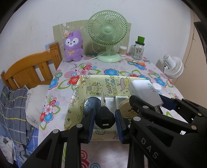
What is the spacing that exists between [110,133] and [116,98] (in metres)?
0.149

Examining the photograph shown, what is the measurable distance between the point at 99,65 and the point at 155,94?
0.383 m

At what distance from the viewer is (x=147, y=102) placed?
0.341 ft

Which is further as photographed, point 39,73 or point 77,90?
point 39,73

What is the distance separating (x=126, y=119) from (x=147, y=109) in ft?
0.092

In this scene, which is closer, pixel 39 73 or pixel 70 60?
pixel 70 60

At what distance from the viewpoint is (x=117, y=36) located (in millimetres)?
337

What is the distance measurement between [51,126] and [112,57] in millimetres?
497

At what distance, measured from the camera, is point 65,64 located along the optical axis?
46.1 centimetres

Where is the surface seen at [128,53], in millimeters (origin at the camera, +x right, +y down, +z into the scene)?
(212, -325, 627)

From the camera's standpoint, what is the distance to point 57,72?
0.401m

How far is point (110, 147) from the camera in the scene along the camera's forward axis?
172 mm

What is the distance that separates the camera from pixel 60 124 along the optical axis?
0.678ft

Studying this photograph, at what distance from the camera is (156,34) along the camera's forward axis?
0.505 m

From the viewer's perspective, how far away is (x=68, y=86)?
0.324 meters

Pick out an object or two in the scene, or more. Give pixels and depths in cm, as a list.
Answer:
- purple plush (73, 46): 42.4 cm
- green fan (108, 34): 32.6 cm
- black knife handle (105, 118): 11.5 cm
- cotton-swab jar (123, 50): 54.3 cm
- yellow cartoon-print box (110, 84): 23.0 cm

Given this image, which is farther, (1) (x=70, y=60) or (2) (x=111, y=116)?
(1) (x=70, y=60)

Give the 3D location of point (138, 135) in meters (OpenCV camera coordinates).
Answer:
(0.026, 0.035, 0.050)
